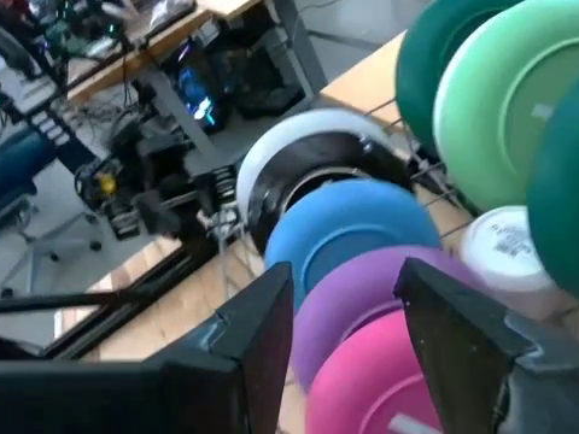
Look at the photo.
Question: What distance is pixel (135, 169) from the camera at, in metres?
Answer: 0.574 m

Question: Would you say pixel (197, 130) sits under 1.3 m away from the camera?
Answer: no

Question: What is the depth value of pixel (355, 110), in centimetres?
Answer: 89.6 cm

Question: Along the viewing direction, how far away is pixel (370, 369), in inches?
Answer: 10.6 in

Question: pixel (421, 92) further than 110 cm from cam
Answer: no

